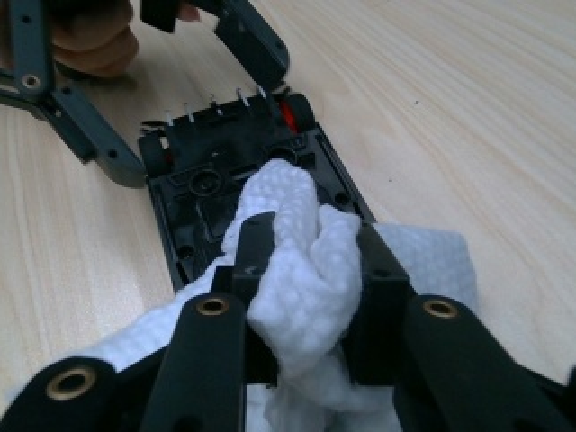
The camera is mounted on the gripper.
1. Estimate depth: the white wipe at (301, 261). I need it in meters. A rough figure will do.
Roughly 0.07 m
2. How much more remote from the camera is point (494, 137) than point (305, 274)? I need it in meters. A rough figure will do.
Roughly 0.11 m
3. Checking: how far is point (305, 274) from point (539, 119)? I need it in meters. A rough figure will do.
Roughly 0.17 m
